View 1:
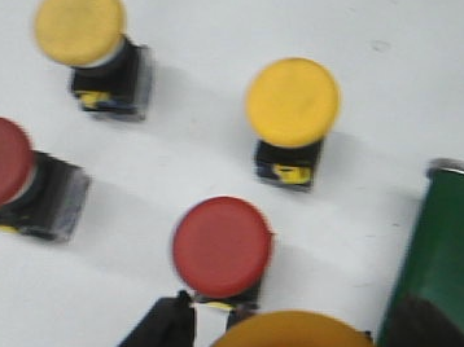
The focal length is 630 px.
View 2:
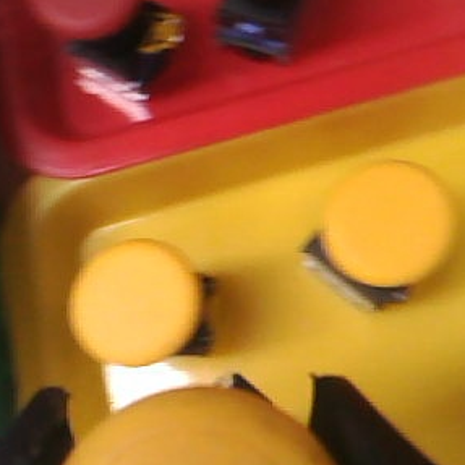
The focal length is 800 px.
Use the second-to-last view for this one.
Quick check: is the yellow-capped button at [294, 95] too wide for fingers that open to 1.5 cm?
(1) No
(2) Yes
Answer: (2)
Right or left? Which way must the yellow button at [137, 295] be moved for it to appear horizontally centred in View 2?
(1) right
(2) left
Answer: (1)
